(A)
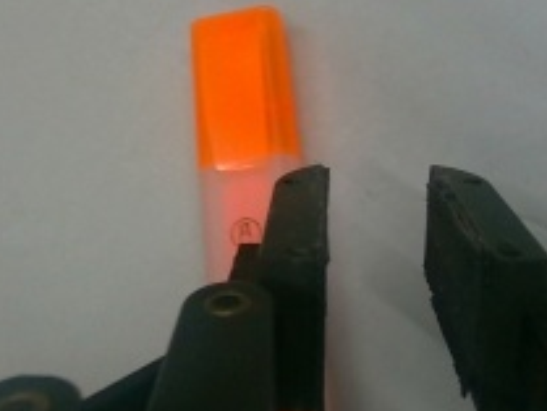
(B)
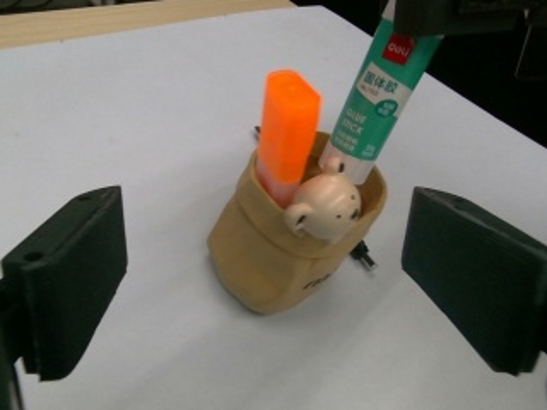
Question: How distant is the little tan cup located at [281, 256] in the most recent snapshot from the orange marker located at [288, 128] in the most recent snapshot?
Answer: 6.6 cm

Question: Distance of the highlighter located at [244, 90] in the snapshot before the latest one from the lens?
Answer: 13.5 cm

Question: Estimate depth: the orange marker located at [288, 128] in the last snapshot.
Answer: 13.8 cm

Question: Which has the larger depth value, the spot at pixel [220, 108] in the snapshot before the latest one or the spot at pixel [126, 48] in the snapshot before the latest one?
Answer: the spot at pixel [126, 48] in the snapshot before the latest one

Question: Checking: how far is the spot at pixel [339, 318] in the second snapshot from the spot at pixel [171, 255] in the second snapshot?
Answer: 10.9 cm

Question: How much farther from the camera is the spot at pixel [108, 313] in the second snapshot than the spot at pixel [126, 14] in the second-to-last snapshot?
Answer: 2.6 cm

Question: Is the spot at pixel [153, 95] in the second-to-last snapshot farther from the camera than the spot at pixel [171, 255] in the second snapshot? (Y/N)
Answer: N

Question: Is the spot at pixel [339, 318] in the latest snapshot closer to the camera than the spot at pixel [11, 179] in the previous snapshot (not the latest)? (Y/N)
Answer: N

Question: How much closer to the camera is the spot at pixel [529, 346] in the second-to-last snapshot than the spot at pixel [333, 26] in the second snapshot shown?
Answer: 45.2 cm

